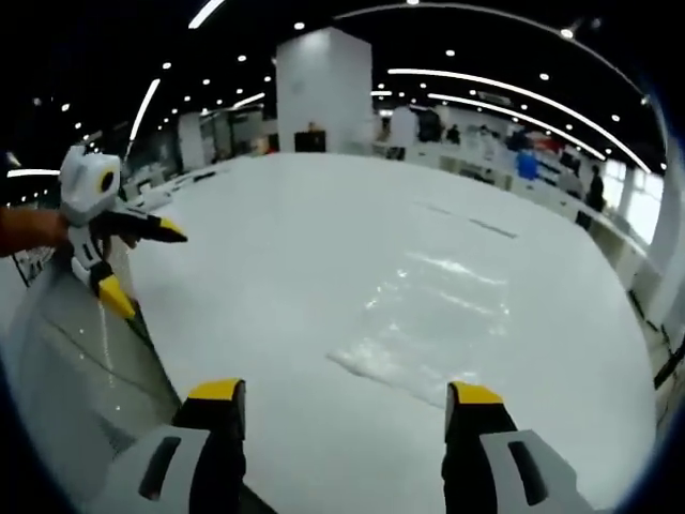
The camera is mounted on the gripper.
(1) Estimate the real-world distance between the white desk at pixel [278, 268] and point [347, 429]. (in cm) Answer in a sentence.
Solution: A string stretched from the white desk at pixel [278, 268] to point [347, 429] would measure 22.4 cm.
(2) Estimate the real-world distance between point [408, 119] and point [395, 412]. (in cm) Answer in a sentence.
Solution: A string stretched from point [408, 119] to point [395, 412] would measure 256.5 cm.
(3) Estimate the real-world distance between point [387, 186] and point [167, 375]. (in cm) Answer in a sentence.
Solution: A string stretched from point [387, 186] to point [167, 375] would measure 68.0 cm.
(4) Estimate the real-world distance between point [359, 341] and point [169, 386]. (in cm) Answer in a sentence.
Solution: A string stretched from point [359, 341] to point [169, 386] would measure 19.9 cm.
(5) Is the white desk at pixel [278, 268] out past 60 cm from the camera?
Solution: no
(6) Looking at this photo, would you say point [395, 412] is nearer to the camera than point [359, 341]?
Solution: yes
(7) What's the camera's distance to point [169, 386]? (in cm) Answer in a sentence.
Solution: Point [169, 386] lies at roughly 15.2 cm from the camera.
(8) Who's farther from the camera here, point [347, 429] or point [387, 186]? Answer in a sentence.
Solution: In this photo, of point [347, 429] and point [387, 186], the more distant one is point [387, 186].
